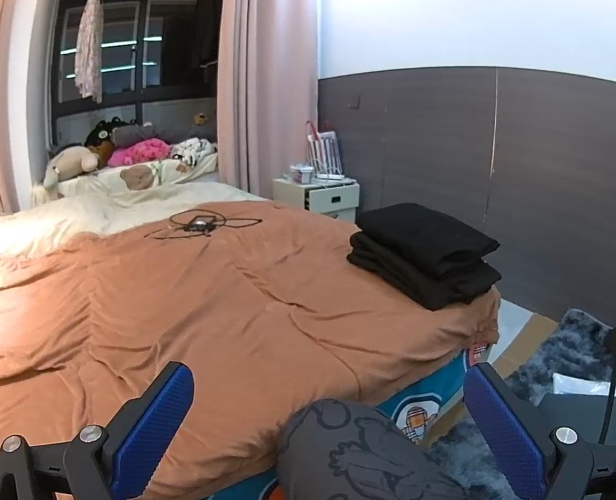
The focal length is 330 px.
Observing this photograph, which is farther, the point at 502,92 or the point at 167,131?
the point at 167,131

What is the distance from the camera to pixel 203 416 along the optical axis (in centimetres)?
34.9

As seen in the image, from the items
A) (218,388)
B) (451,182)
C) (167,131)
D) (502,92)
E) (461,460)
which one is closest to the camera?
(218,388)

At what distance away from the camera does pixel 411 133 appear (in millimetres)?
1664

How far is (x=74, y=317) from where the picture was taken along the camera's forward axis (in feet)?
1.747

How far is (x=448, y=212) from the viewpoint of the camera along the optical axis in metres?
1.592

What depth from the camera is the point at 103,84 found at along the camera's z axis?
195.2 cm

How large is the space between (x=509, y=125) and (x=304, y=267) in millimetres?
1188

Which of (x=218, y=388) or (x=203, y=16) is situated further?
(x=203, y=16)

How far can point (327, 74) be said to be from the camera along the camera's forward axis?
2074 millimetres

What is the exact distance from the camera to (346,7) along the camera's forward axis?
1.777 metres

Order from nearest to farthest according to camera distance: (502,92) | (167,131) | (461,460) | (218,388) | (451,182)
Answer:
(218,388), (461,460), (502,92), (451,182), (167,131)

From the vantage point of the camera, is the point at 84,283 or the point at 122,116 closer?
the point at 84,283

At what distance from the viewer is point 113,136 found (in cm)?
175.4

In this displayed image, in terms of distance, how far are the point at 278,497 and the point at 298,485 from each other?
16.8 centimetres

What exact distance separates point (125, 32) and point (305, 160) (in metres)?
1.893

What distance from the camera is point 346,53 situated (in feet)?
6.236

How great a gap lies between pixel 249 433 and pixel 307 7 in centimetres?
237.8

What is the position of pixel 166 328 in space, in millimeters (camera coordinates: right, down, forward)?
(-243, 131, 511)

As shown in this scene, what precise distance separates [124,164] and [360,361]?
184.2 centimetres

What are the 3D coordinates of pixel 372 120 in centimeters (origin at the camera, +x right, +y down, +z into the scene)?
(38.3, -79.1, 185.5)

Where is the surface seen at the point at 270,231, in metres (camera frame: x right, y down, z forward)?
(-0.116, -0.058, 0.999)

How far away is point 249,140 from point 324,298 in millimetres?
1555
